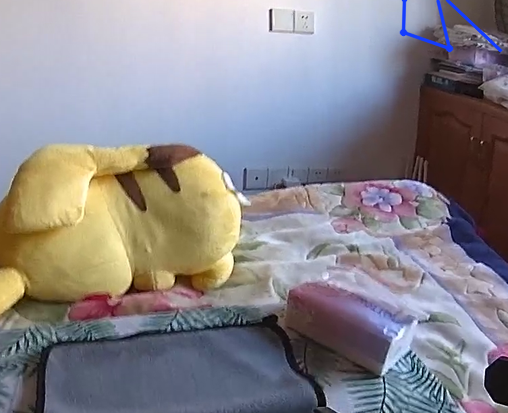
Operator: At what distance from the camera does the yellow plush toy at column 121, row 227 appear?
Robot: about 701 mm
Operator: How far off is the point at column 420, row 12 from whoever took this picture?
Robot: about 1844 mm
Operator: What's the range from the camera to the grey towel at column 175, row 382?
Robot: about 501 mm
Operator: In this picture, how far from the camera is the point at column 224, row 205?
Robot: about 746 mm
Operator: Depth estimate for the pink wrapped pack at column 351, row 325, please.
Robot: about 572 mm
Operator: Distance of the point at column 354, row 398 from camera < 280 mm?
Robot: nope
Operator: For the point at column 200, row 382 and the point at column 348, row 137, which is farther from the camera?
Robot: the point at column 348, row 137
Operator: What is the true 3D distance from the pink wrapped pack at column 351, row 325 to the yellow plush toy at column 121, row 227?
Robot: about 347 mm
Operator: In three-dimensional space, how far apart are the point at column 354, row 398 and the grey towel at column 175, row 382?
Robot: about 198 mm
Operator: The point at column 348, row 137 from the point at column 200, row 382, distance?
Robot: about 1554 mm
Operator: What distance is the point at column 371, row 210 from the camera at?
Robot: about 1082 mm
